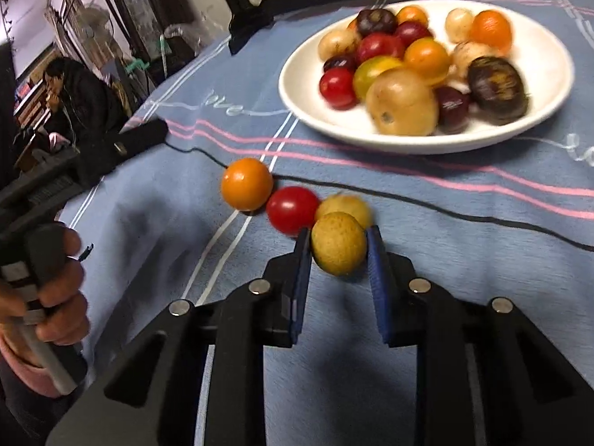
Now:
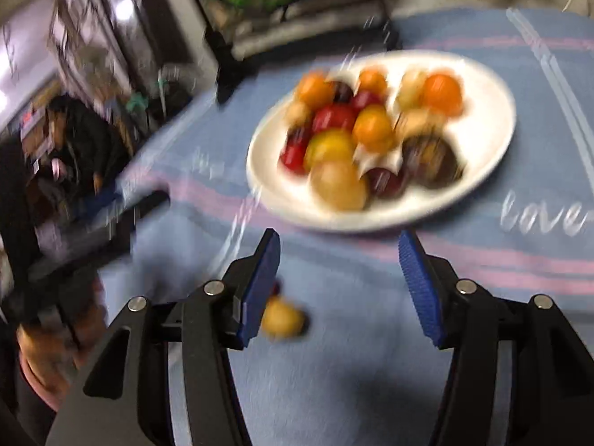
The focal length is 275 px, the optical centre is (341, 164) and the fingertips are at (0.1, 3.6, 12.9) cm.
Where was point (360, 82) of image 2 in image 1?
[401, 19]
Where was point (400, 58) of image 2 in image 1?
[438, 3]
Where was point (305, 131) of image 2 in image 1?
[348, 58]
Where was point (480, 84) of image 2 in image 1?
[530, 28]
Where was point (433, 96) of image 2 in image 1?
[486, 32]
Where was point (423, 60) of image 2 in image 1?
[464, 5]
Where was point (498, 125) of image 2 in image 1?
[555, 66]
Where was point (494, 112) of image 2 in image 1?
[549, 55]
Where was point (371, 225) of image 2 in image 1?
[440, 148]
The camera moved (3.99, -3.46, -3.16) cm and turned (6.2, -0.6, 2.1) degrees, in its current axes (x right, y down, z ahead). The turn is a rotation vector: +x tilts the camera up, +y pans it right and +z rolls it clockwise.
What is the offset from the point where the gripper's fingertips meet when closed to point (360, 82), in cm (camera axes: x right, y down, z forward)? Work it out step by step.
Same point in image 1: (401, 19)
Lens distortion: too large to triangulate
Depth ~ 30.8 cm
Right of the camera ~ 2.2 cm
Down from the camera ~ -9.5 cm
Offset = (right, down, depth) - fingertips = (2.2, -9.5, 30.8) - (0.1, 3.6, 12.9) = (2.1, -13.1, 17.9) cm
Would the fingertips close on that exact spot? no
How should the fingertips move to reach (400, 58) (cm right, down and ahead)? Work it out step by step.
Same point in image 1: (438, 3)
Lens distortion: too large to triangulate
Depth ~ 32.4 cm
Right of the camera ~ 7.6 cm
Down from the camera ~ -13.5 cm
Offset = (right, down, depth) - fingertips = (7.6, -13.5, 32.4) - (0.1, 3.6, 12.9) = (7.5, -17.1, 19.5) cm
Would the fingertips close on that exact spot? no
